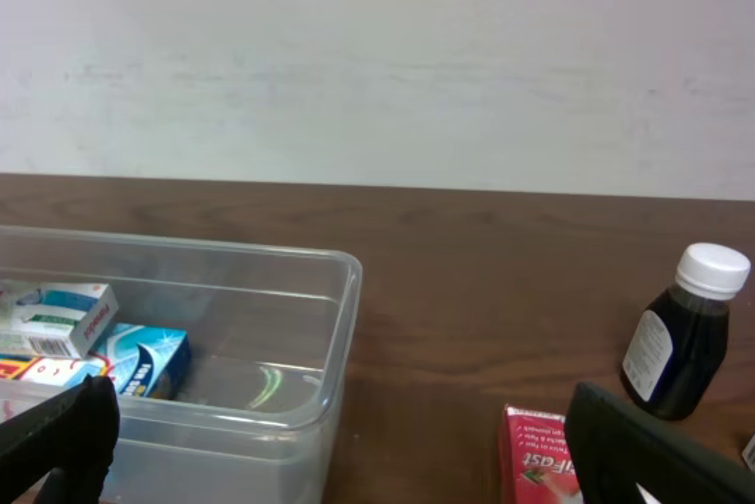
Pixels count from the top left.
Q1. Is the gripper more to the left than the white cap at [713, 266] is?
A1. yep

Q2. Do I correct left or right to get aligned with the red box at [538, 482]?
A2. right

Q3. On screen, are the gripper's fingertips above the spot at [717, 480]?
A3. yep

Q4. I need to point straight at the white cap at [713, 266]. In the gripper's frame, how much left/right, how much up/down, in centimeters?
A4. 20.2 centimeters right, 3.8 centimeters down

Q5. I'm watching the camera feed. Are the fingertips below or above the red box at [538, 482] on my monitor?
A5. above

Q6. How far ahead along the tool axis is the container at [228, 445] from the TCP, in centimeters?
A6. approximately 6.6 centimeters

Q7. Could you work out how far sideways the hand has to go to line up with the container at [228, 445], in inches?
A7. 1.9 inches left

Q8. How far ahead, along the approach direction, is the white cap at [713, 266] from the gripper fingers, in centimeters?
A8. approximately 14.8 centimeters

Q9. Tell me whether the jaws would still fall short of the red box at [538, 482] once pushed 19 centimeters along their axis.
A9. nope

